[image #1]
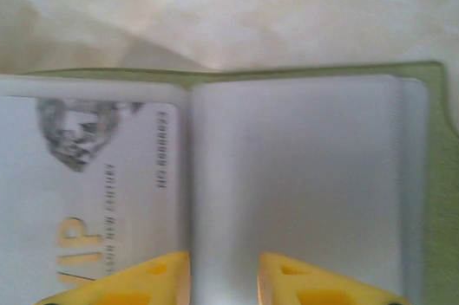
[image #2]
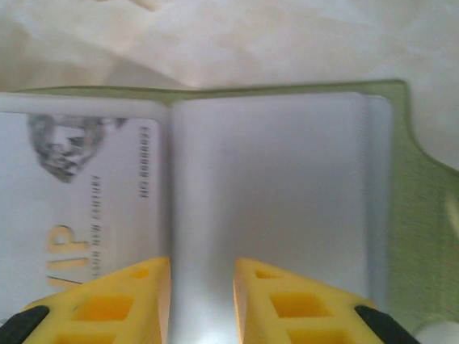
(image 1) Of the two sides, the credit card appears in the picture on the left.
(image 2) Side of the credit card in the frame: left.
